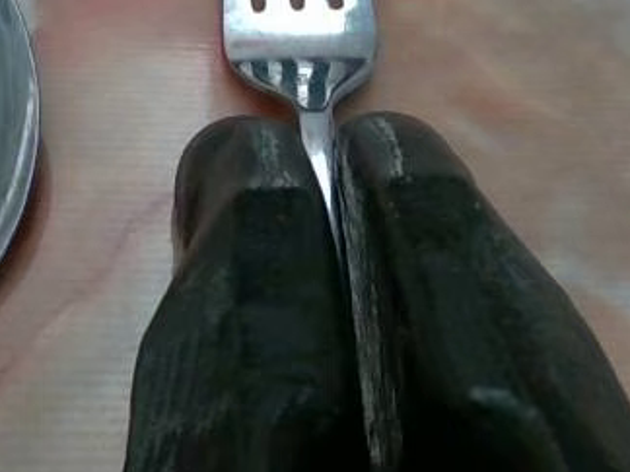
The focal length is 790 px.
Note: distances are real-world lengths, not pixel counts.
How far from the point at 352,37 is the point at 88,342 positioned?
0.067 m

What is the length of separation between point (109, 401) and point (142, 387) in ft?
0.047

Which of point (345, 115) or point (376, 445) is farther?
point (345, 115)

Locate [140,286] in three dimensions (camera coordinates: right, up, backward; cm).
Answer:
(-2.1, -0.6, -9.2)

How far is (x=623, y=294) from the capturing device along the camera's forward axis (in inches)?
4.35

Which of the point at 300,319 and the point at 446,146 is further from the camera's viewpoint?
the point at 446,146

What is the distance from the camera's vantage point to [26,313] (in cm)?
8.7

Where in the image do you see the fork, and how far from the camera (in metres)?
(300,37), 0.123 metres

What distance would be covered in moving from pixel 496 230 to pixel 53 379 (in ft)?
0.164

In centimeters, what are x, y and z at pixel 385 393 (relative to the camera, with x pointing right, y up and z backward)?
(0.6, -1.3, -6.8)

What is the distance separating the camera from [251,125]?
103mm

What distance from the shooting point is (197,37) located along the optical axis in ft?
0.372

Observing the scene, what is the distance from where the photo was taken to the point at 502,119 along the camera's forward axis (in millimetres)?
121

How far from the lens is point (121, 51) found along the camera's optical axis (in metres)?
0.109

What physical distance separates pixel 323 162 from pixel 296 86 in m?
0.013

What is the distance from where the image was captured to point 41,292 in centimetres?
8.9

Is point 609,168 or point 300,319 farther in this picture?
point 609,168

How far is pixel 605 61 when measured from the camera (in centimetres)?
13.2
